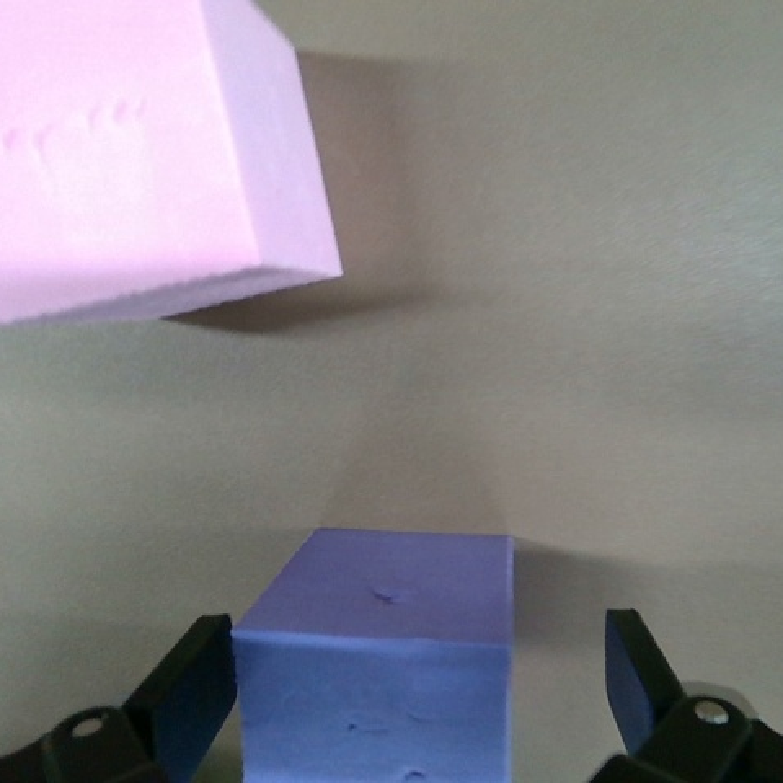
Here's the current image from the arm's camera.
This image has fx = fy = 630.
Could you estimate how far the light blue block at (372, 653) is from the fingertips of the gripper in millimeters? approx 38 millimetres
